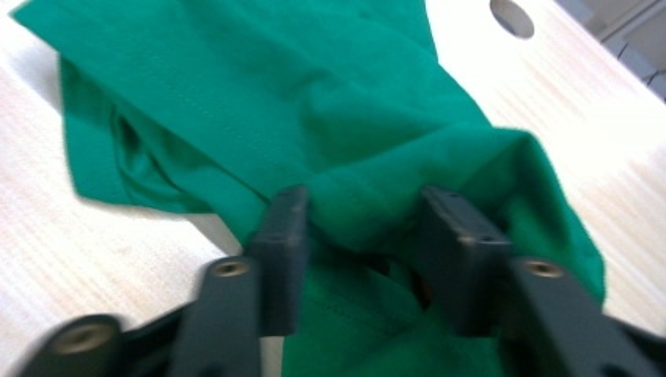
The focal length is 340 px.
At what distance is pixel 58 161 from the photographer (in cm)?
13.8

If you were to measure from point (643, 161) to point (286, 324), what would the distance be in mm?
351

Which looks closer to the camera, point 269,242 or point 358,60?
point 269,242

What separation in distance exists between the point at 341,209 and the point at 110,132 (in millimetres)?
94

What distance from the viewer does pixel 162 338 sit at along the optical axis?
60 mm

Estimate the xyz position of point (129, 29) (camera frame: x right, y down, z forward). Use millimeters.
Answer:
(-75, -59, 124)

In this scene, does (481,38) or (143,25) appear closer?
(143,25)

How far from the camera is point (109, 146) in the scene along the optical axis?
0.420ft

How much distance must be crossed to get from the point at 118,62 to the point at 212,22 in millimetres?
45

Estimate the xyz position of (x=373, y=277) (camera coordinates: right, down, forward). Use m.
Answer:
(0.018, 0.038, 0.149)

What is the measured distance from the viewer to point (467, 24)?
0.28 meters

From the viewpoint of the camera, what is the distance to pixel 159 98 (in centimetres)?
12.3

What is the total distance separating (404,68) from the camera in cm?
17.3

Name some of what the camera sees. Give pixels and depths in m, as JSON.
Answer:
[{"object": "crumpled green cloth", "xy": [330, 118], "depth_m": 0.144}]

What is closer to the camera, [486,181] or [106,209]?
[486,181]

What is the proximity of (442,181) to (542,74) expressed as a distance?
0.791 feet

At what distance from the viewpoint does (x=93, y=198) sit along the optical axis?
13.6 centimetres

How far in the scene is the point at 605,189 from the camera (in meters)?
0.26
